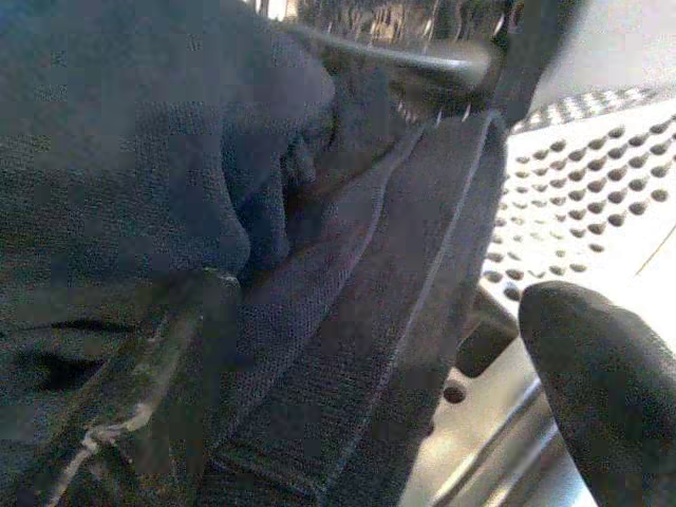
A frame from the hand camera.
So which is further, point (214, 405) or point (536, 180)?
point (536, 180)
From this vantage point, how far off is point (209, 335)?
about 80 mm
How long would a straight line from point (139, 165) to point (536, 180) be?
about 159 mm
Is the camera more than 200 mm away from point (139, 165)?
no
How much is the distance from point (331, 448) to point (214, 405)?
about 25 mm
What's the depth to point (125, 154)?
about 84 mm
